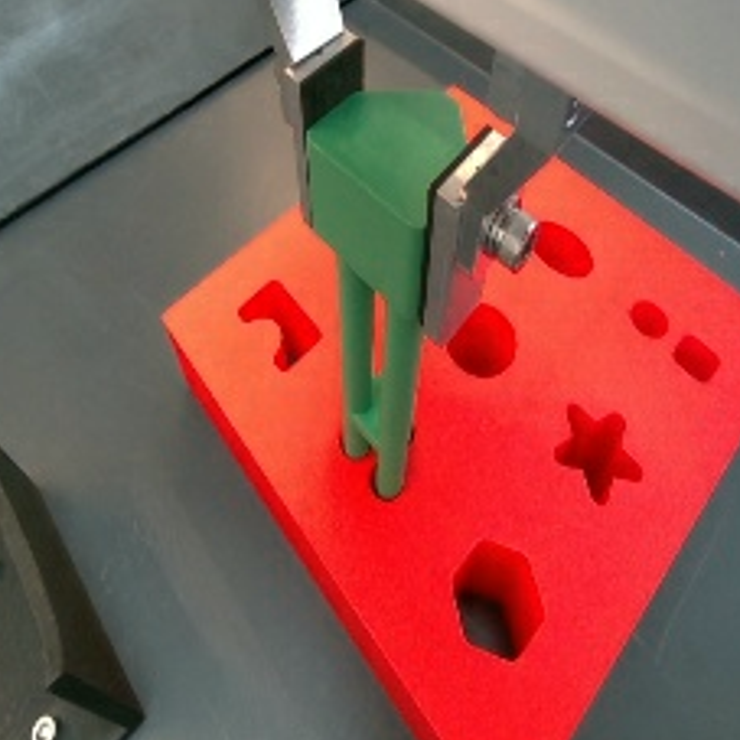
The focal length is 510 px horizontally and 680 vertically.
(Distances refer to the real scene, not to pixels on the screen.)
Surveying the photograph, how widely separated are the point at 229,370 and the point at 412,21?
1.165 ft

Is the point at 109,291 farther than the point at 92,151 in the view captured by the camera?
No

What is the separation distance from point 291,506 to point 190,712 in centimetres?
8.9

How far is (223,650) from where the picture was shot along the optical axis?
24.3 centimetres

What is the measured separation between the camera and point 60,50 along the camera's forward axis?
14.99 inches

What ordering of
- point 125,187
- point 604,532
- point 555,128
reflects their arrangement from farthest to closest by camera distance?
point 125,187
point 604,532
point 555,128

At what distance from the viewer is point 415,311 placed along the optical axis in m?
0.134

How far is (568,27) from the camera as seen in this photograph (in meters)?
0.069

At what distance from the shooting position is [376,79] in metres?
0.441

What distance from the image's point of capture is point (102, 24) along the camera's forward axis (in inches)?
15.52

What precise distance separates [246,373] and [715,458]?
21.8 cm

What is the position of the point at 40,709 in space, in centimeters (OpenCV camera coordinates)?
(-14.8, 11.4, 22.5)

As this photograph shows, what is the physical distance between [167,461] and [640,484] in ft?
0.789

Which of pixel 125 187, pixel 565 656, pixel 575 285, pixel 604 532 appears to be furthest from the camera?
pixel 125 187

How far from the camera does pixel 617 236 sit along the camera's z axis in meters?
0.287

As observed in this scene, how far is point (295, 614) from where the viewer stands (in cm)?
25.0

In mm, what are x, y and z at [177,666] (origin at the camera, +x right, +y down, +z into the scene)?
(-91, 106, 239)

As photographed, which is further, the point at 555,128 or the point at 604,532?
the point at 604,532

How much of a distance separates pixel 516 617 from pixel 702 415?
11.1 centimetres

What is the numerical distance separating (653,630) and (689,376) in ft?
0.306

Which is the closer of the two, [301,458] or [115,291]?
[301,458]

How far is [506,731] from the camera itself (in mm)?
183

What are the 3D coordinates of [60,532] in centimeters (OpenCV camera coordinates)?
(-16.6, 6.5, 26.8)
